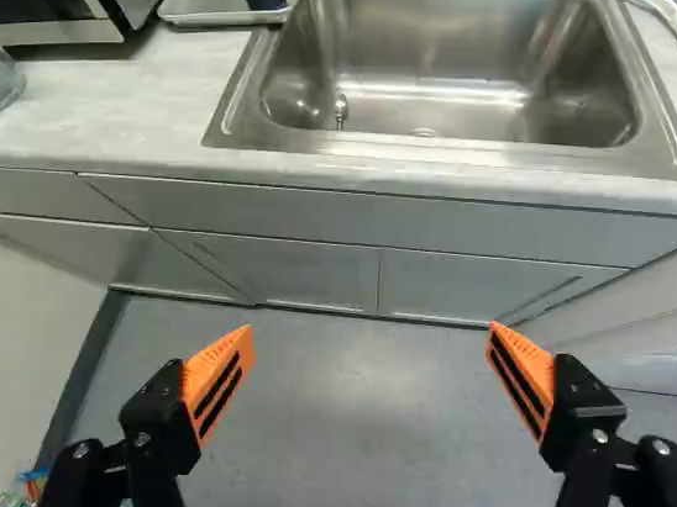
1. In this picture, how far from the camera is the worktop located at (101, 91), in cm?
About 48.8 cm
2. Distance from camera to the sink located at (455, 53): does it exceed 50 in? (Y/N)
N
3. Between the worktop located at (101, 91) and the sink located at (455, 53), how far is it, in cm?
About 66.2 cm
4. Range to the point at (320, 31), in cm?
About 63.3 cm
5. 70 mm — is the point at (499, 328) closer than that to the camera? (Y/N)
N
